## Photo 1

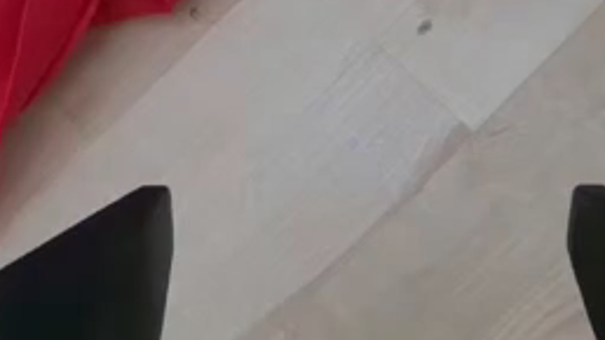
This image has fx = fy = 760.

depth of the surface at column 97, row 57 27.9 centimetres
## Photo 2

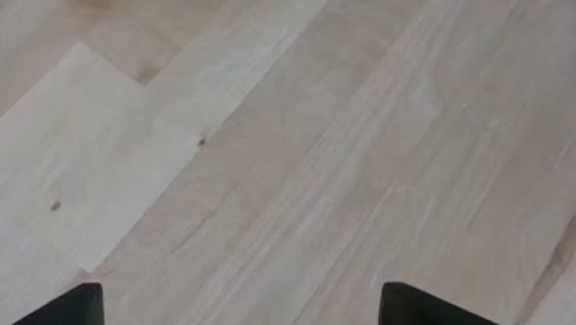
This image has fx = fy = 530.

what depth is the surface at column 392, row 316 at 10.4 centimetres
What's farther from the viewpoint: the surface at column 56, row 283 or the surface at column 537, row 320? the surface at column 537, row 320
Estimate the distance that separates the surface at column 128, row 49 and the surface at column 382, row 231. 17.4 centimetres
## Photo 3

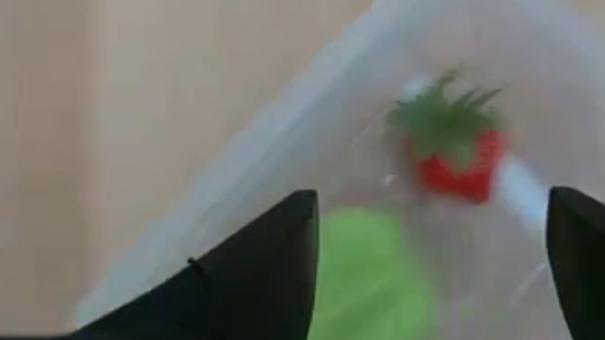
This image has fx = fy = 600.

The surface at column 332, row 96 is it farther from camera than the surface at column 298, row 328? yes
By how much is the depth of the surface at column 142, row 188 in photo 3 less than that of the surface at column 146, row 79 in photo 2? 7.5 centimetres
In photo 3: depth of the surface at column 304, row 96 21.8 centimetres
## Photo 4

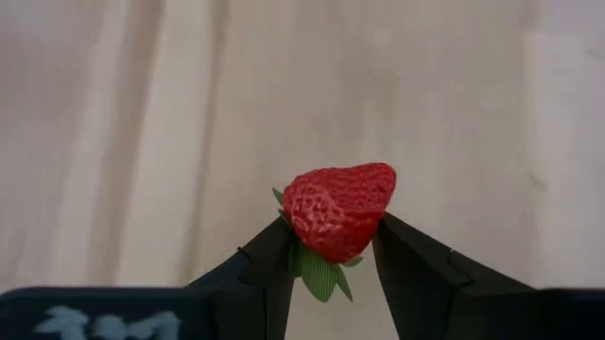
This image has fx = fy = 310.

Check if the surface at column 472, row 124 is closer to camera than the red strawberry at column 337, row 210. no
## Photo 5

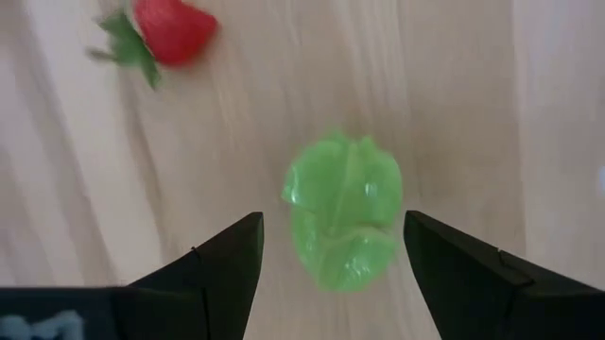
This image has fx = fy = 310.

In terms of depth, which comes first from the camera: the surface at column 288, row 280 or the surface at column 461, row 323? the surface at column 461, row 323
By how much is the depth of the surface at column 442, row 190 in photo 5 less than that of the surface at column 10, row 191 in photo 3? 6.9 centimetres
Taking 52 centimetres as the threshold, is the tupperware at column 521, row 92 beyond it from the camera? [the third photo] no
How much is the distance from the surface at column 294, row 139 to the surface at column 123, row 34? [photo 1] 7.7 centimetres
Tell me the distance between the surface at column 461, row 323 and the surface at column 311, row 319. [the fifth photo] 12.2 centimetres
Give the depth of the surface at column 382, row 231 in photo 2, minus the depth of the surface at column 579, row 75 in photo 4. 12.2 centimetres
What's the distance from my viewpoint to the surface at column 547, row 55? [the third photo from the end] 21.4 centimetres
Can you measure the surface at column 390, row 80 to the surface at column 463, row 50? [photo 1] 2.7 centimetres
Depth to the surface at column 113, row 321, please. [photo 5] 3.6 centimetres
